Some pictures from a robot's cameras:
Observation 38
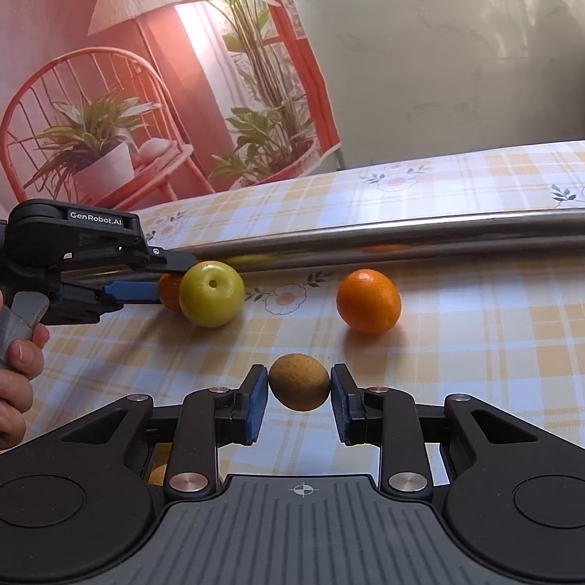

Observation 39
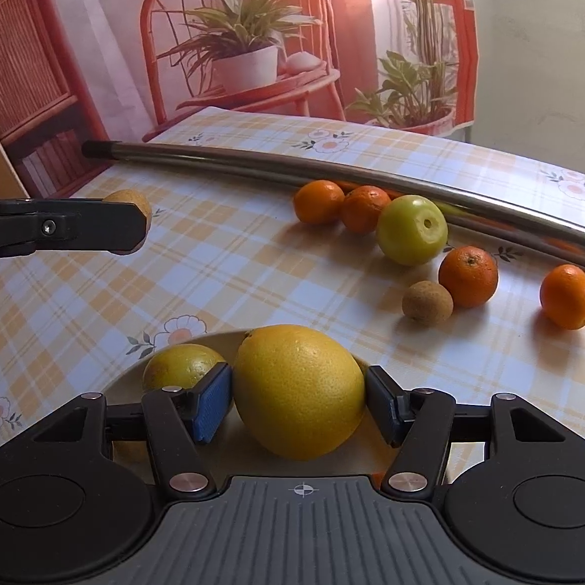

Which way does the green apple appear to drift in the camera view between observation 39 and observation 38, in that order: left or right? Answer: left
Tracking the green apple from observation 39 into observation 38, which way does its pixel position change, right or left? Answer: left
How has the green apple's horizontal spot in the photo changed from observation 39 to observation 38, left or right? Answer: left
